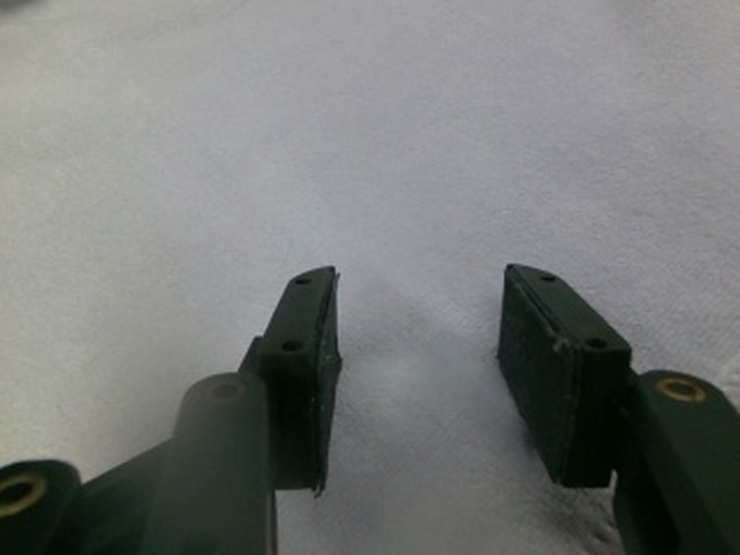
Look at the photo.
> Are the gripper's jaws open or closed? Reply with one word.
Open
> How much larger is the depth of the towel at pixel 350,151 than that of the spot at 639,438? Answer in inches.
4.4
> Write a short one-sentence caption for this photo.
A dark robotic gripper hovers over a pale, soft-looking fabric surface.
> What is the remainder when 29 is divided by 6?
Five
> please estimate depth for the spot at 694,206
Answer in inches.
5.6
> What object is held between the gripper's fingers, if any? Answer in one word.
Nothing
